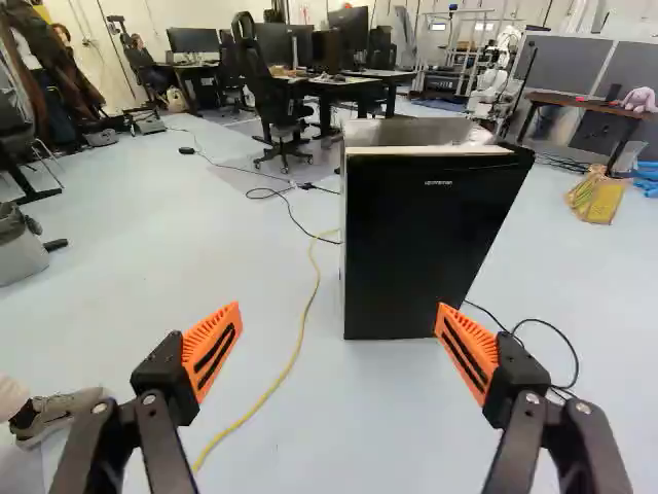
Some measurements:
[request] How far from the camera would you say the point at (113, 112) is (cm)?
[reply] approximately 414.0 centimeters
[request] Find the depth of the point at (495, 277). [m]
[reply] approximately 1.365 meters
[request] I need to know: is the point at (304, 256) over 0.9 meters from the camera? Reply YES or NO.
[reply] YES
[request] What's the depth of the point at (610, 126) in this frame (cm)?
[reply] approximately 235.0 centimeters
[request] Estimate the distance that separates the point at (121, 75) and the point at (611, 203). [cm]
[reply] approximately 792.0 centimeters
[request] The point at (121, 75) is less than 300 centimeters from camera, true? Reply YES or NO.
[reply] NO
